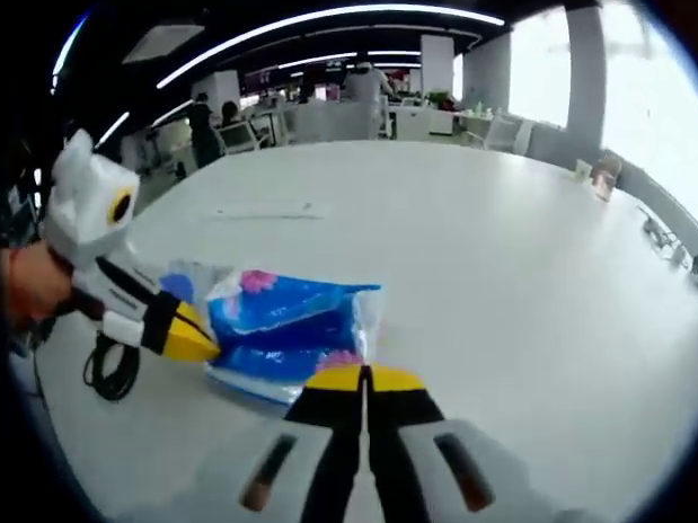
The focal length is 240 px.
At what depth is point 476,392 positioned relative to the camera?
14.3 cm

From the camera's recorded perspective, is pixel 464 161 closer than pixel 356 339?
No

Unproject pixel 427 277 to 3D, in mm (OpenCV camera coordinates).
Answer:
(85, 18, 245)

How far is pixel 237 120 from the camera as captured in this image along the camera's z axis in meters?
2.104

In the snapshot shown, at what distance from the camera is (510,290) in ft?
0.710

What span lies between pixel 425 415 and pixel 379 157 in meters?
0.656

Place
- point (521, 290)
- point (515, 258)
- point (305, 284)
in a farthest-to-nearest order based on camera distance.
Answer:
point (515, 258) → point (521, 290) → point (305, 284)

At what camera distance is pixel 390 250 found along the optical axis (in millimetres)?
287

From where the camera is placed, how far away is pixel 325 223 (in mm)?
350

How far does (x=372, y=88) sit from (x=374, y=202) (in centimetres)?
231.0

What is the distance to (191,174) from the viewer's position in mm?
3403

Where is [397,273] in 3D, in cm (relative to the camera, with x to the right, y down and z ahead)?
(5.3, 1.3, 25.6)

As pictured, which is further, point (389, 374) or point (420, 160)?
point (420, 160)

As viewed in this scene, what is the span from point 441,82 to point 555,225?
17.692 feet

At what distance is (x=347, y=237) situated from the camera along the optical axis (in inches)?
12.48

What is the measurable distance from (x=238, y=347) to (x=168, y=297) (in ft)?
0.241

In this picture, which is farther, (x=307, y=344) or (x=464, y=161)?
(x=464, y=161)

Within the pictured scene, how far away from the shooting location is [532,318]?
183mm

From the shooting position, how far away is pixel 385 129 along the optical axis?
8.175 ft

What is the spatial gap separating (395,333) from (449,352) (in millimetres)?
51

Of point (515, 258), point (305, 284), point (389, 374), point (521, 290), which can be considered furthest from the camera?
point (515, 258)

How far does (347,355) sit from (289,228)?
0.254 meters

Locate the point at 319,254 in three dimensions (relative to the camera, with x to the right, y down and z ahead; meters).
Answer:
(-0.037, -0.009, 0.295)
